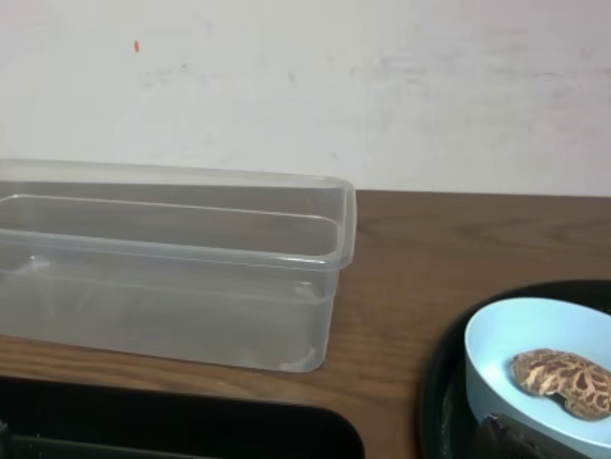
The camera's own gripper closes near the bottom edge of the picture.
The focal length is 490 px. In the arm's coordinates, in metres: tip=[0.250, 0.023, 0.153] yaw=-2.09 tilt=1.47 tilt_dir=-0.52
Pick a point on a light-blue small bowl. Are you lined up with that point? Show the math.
Light-blue small bowl: at (517, 326)
Spot straight below the gripper: below the picture
Error right in the picture ≈ 0.190 m
Error up in the picture ≈ 0.200 m
Picture right, in the arm's axes = (cos(yaw), sin(yaw)) = (cos(-2.09), sin(-2.09)) = (-0.496, -0.868)
Picture up, in the arm's axes = (-sin(yaw), cos(yaw)) = (0.868, -0.496)
Move = error right × picture right + error up × picture up = 0.190 × (-0.496, -0.868) + 0.200 × (0.868, -0.496) = (0.079, -0.264) m
Target = tip + move = (0.250, 0.023) + (0.079, -0.264) = (0.329, -0.241) m
Length of the move = √(0.079² + (-0.264)²) = 0.276 m
Lined up (within 0.02 m)? 0.276 ≥ 0.02, so no
